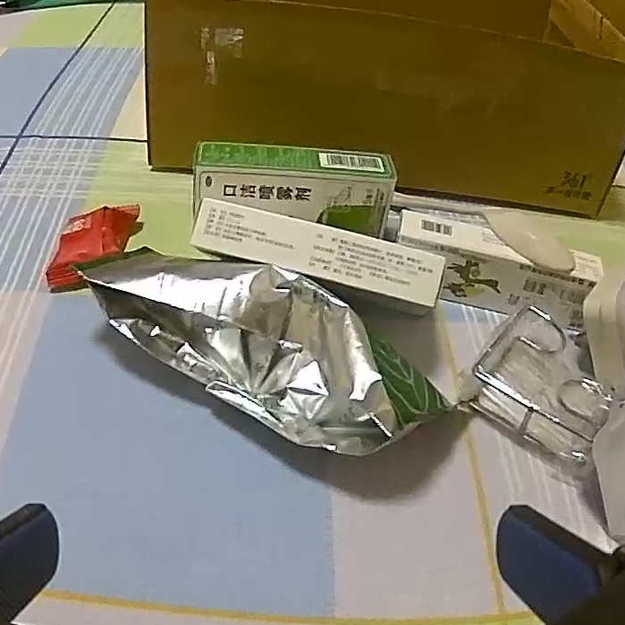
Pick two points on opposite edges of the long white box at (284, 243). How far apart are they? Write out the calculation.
Real span ~ 12.5 cm
Endpoints: (194, 221), (441, 283)
Span in the image = sqrt((441 - 194)**2 + (283 - 221)**2) = 255 px
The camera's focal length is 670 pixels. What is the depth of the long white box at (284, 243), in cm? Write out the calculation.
Distance = focal length * real span / span in the image = 670 * 12.5 / 255 = 32.8 cm
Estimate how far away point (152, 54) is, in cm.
38.3
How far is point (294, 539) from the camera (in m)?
0.277
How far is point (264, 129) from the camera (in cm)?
43.1
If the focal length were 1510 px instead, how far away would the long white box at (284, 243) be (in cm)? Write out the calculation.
Distance = focal length * real span / span in the image = 1510 * 12.5 / 255 = 74.0 cm
